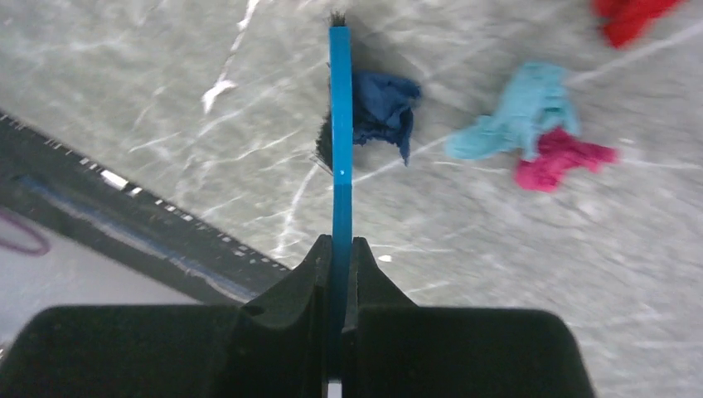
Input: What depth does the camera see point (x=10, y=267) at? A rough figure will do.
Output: approximately 403 millimetres
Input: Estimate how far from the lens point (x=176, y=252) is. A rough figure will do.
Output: approximately 337 millimetres
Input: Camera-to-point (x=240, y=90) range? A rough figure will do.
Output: approximately 223 millimetres
